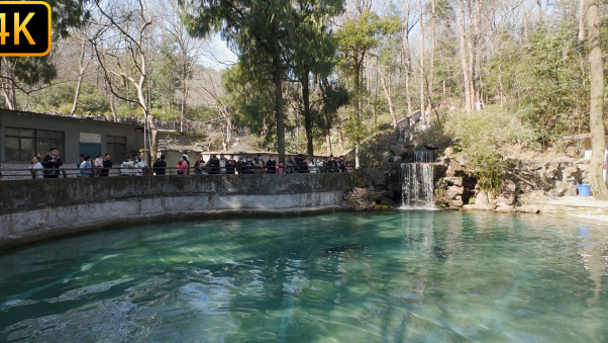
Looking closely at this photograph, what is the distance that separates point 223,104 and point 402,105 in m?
21.4

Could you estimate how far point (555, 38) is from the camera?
22063 millimetres

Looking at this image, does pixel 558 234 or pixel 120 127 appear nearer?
pixel 558 234

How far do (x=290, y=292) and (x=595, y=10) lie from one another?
753 inches

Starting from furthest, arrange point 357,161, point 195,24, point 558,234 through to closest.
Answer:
point 357,161 > point 195,24 > point 558,234

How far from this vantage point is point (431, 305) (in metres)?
6.46

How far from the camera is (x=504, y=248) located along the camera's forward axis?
33.8 ft

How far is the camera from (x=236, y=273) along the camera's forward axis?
8.27 metres

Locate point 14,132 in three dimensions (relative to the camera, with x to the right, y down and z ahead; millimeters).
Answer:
(-13009, -1768, 16798)

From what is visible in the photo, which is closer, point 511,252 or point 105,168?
point 511,252

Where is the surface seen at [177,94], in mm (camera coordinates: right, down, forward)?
(-10405, -6286, 30919)

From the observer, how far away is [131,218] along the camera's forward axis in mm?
13502

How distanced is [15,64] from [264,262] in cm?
1214

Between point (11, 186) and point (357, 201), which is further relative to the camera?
point (357, 201)

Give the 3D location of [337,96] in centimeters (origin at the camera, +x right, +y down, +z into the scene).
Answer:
(171, -381, 1940)

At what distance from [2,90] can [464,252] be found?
31595mm

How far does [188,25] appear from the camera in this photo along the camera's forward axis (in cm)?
1682

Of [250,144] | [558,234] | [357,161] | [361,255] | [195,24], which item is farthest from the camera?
[250,144]

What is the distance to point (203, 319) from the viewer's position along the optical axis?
5.92 metres

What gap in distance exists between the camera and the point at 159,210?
1452cm

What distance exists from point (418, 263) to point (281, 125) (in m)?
10.9

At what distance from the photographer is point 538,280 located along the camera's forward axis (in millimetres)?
7716

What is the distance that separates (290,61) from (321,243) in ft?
34.1
